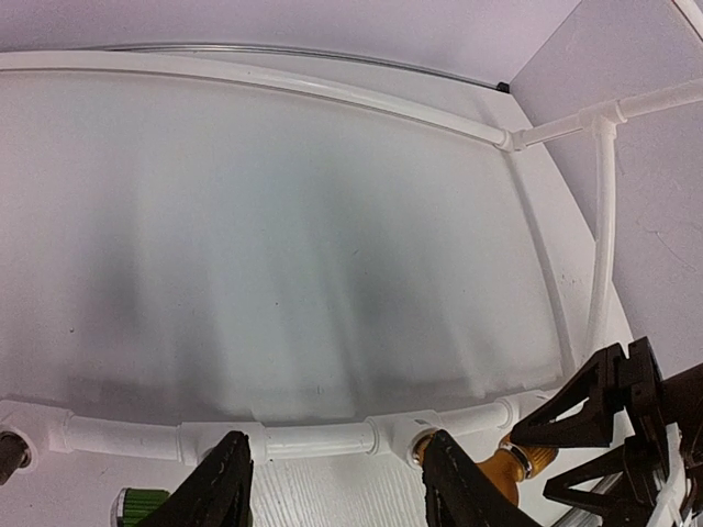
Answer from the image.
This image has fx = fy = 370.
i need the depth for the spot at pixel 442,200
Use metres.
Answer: Maybe 0.462 meters.
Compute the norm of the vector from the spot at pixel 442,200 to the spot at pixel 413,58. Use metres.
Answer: Best guess: 0.327 meters.
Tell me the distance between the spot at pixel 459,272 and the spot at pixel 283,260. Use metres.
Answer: They're about 0.204 meters apart.
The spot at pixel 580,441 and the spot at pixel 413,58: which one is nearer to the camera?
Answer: The spot at pixel 580,441.
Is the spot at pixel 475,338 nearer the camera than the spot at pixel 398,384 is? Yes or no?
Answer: No.
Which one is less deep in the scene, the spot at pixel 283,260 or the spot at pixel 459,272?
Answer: The spot at pixel 283,260.
